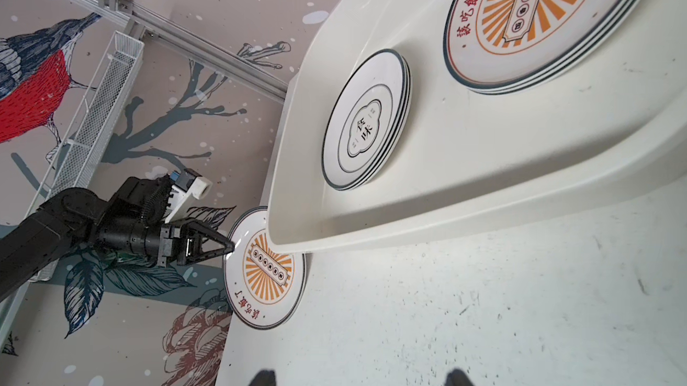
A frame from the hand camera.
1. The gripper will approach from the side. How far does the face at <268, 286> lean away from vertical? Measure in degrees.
63°.
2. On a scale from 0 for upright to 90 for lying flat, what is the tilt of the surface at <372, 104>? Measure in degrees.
88°.
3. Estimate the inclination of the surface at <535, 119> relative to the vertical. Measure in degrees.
89°.
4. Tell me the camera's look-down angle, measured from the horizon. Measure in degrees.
28°.
